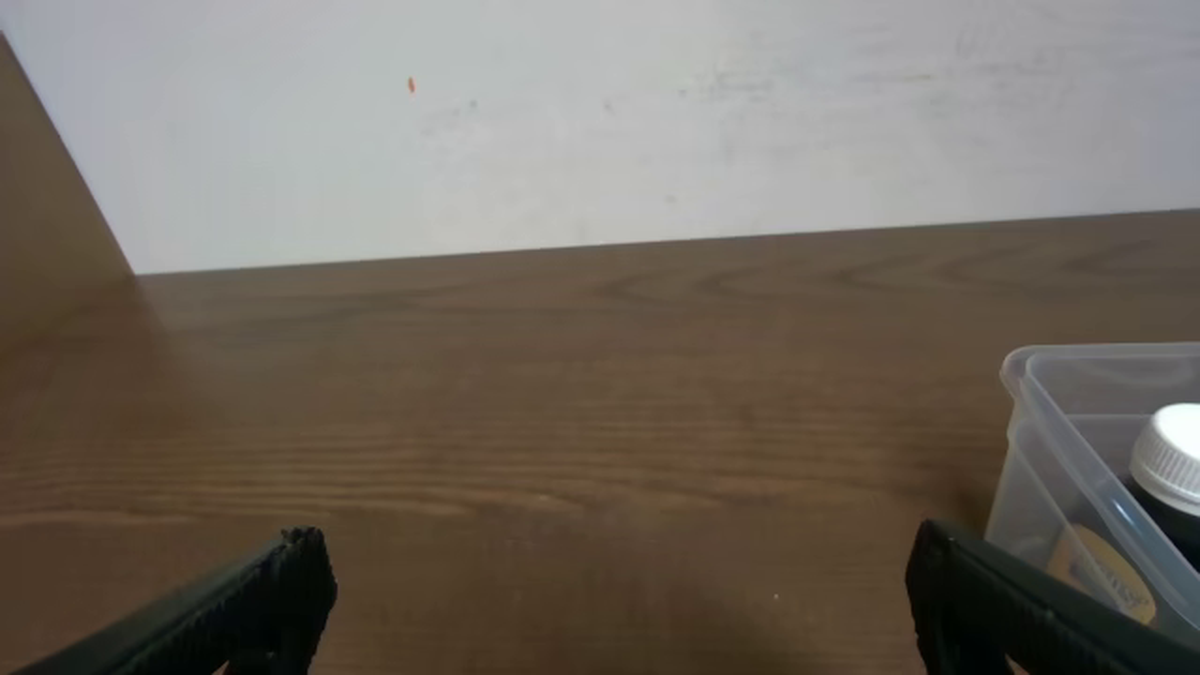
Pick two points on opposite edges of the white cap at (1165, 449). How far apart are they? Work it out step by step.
Physical size ≈ 2.9 cm
Edge pixels: (1165, 407), (1165, 503)
Apparent size = 503 - 407 = 96 px
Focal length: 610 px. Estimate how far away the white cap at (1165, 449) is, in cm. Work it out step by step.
Depth = focal length · physical size / apparent size = 610 · 2.9 / 96 = 18.4 cm
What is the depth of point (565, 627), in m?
0.269
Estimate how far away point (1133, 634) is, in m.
0.060
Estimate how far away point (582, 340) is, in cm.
47.3
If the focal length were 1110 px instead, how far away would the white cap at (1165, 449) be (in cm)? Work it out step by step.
Depth = focal length · physical size / apparent size = 1110 · 2.9 / 96 = 33.5 cm
